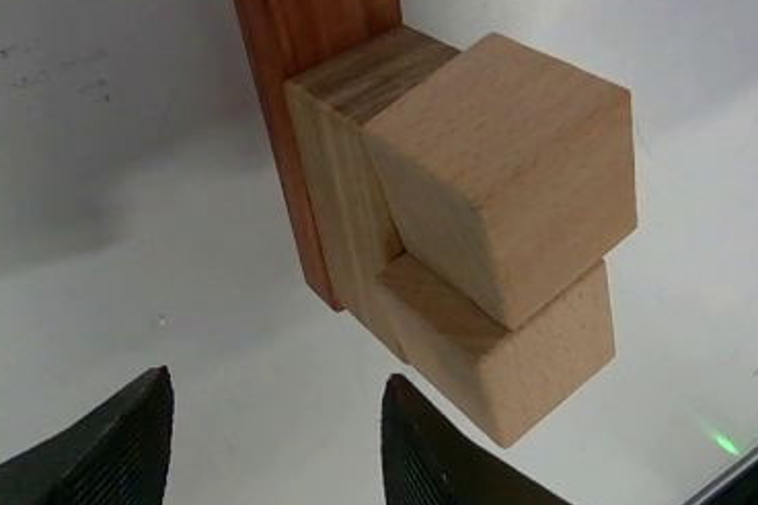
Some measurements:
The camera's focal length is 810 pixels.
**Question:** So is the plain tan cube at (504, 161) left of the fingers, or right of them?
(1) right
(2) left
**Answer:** 1

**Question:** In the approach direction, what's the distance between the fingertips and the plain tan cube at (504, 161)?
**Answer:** 0.6 cm.

